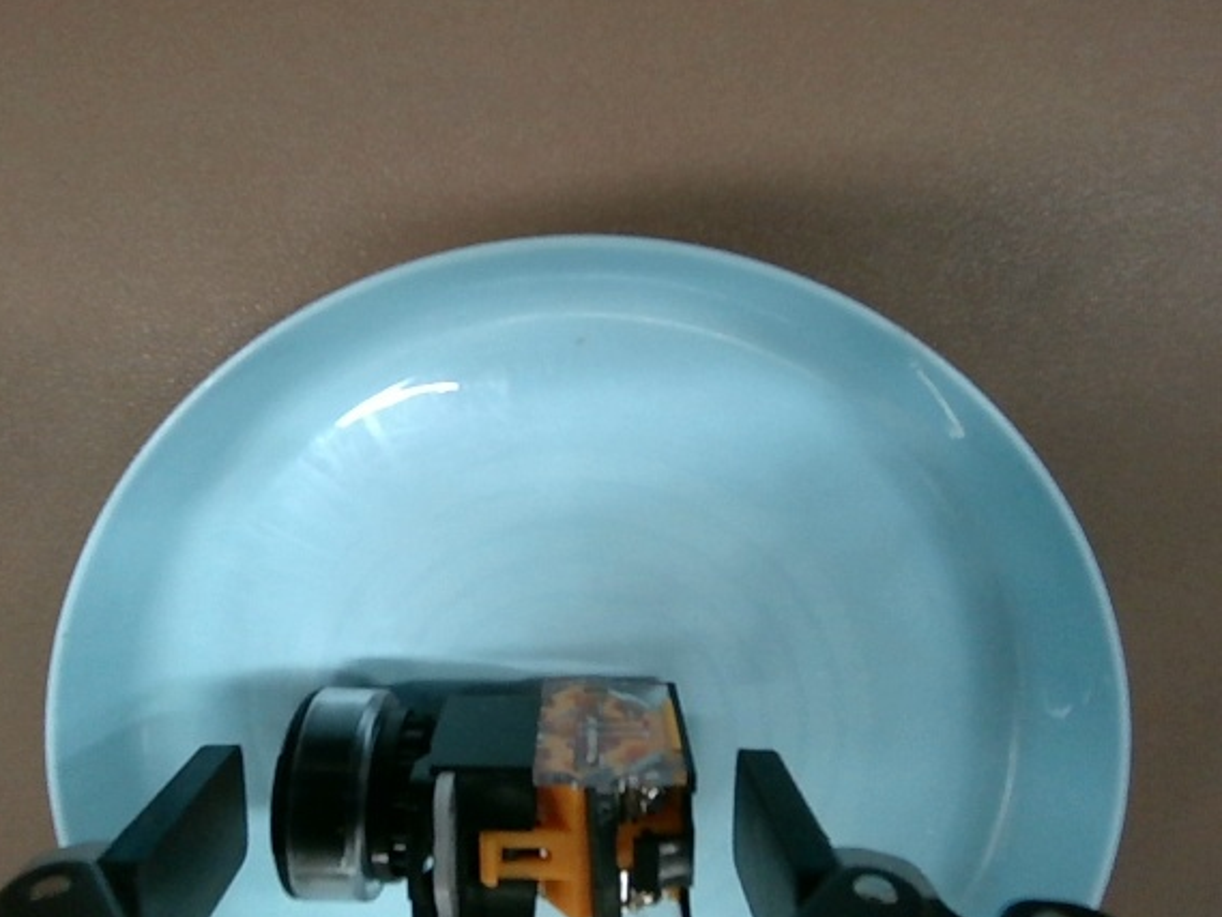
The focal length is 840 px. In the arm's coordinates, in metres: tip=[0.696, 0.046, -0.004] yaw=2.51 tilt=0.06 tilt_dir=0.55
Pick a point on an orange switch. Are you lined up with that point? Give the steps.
Orange switch: at (531, 817)
Where the gripper would land: (489, 794)
Gap right in the picture ~ 0.010 m
Gap up in the picture ~ 0.016 m, ignoring height (the point only appears below the landing spot because of the viewpoint)
Picture right, in the arm's axes = (cos(yaw), sin(yaw)) = (cos(2.51), sin(2.51)) = (-0.807, 0.590)
Picture up, in the arm's axes = (-sin(yaw), cos(yaw)) = (-0.590, -0.807)
Move = gap right * picture right + gap up * picture up = 0.010 * (-0.807, 0.590) + 0.016 * (-0.590, -0.807) = (-0.018, -0.007) m
New position = tip + move = (0.696, 0.046) + (-0.018, -0.007) = (0.678, 0.039) m
Length of the move = sqrt((-0.018)**2 + (-0.007)**2) = 0.019 m
Lined up (within 0.02 m)? 0.019 < 0.02, so yes
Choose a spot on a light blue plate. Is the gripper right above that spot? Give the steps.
Light blue plate: at (578, 430)
Where the gripper would land: (489, 794)
Gap right in the picture ~ 0.018 m
Gap up in the picture ~ 0.072 m
Picture right, in the arm's axes = (cos(yaw), sin(yaw)) = (cos(2.51), sin(2.51)) = (-0.807, 0.590)
Picture up, in the arm's axes = (-sin(yaw), cos(yaw)) = (-0.590, -0.807)
Move = gap right * picture right + gap up * picture up = 0.018 * (-0.807, 0.590) + 0.072 * (-0.590, -0.807) = (-0.057, -0.047) m
New position = tip + move = (0.696, 0.046) + (-0.057, -0.047) = (0.639, -0.001) m
Length of the move = sqrt((-0.057)**2 + (-0.047)**2) = 0.074 m
Lined up (within 0.02 m)? 0.074 >= 0.02, so no
